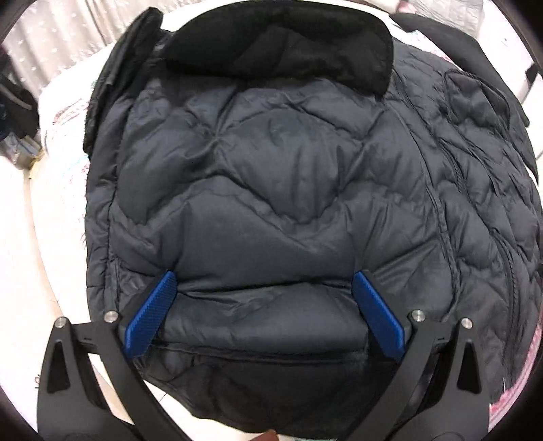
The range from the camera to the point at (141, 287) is 99 mm.
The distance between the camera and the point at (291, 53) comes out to 127 mm.
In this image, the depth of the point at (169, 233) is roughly 99 mm.
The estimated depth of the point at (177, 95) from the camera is 121 mm.
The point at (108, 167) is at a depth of 116 mm.
